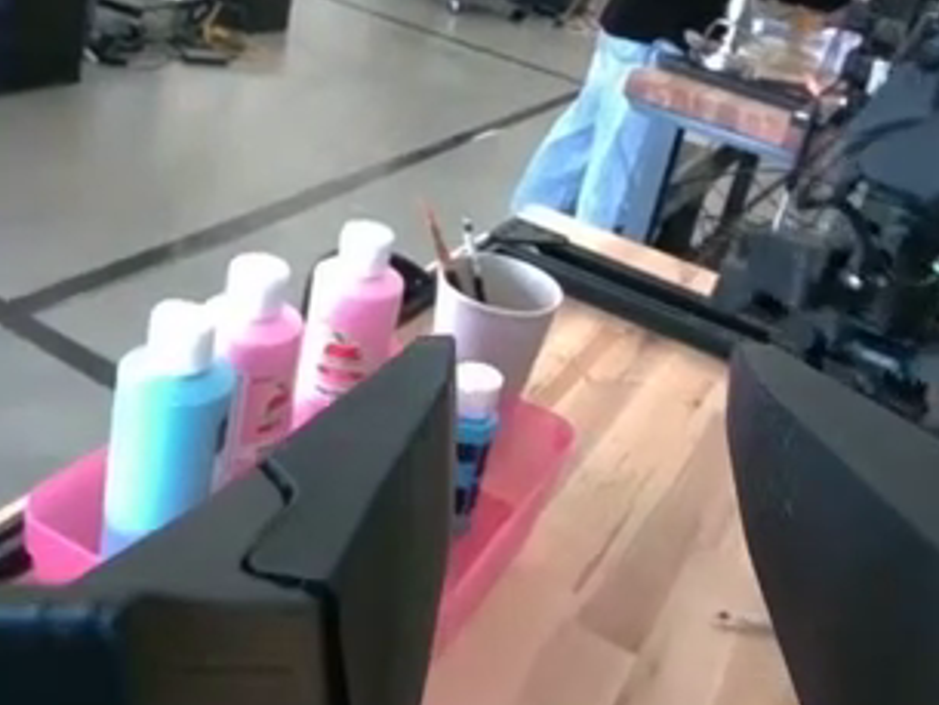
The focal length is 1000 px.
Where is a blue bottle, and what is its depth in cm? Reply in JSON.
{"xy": [177, 386], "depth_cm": 41.8}
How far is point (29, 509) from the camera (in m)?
0.435
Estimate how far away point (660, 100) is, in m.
1.914
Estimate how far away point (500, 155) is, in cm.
400.6
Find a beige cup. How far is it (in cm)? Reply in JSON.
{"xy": [497, 327], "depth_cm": 62.6}
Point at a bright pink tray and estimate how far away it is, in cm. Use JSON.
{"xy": [534, 447], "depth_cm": 60.4}
